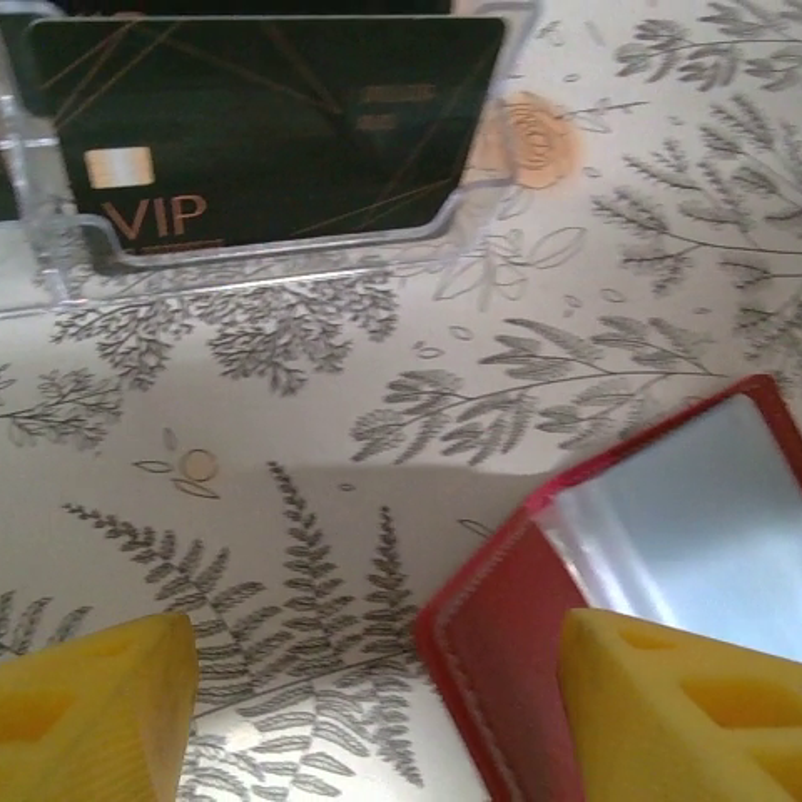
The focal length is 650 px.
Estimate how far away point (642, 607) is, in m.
0.162
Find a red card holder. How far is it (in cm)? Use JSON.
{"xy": [487, 634], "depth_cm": 14.9}
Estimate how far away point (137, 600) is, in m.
0.136
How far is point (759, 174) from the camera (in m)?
0.202
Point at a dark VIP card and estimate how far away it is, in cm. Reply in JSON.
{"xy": [213, 132], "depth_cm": 12.3}
